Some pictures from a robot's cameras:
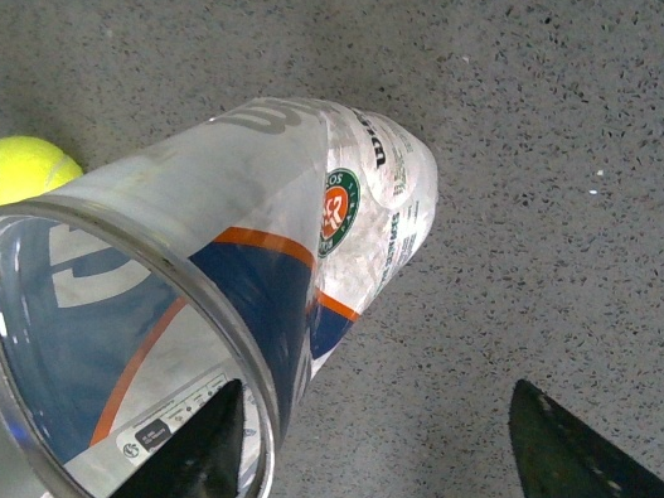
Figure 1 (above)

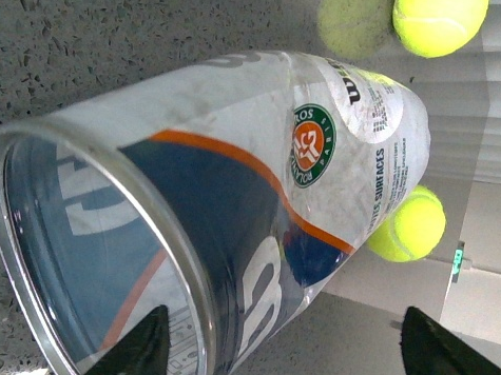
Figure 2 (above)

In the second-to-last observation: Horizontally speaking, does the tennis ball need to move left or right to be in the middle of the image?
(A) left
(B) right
(B) right
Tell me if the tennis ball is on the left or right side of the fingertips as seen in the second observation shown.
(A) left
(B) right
(B) right
